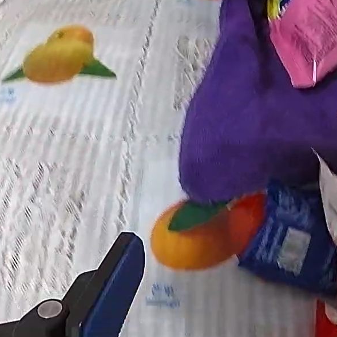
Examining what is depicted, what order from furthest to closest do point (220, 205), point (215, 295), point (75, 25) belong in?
point (75, 25)
point (220, 205)
point (215, 295)

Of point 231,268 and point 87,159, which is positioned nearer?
point 231,268

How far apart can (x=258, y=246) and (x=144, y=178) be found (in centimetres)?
7.4

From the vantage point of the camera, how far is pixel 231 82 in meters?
0.190

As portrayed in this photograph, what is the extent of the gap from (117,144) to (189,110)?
0.053m

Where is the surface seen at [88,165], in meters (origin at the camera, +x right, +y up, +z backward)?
(-0.047, 0.001, -0.204)

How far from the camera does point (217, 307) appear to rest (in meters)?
0.165

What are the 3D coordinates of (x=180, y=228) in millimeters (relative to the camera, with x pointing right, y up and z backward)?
(6, -32, -186)

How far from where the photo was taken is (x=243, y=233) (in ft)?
0.605

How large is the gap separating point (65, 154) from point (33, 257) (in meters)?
0.064

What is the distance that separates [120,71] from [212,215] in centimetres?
12.2

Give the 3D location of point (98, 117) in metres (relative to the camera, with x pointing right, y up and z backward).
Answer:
(-0.045, 0.032, -0.221)

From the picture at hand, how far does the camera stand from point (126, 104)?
8.96 inches

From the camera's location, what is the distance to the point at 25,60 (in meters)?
0.248

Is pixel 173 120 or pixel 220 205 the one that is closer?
pixel 220 205

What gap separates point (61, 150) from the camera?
209 millimetres

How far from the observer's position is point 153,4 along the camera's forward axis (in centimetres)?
28.4

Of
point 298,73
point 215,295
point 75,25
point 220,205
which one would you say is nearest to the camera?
point 215,295

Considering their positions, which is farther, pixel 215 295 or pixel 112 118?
pixel 112 118

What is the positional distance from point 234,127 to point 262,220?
0.163 feet

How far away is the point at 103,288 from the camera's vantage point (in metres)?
0.089

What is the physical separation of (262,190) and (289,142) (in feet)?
0.101

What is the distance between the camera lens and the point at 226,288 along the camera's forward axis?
0.556 ft
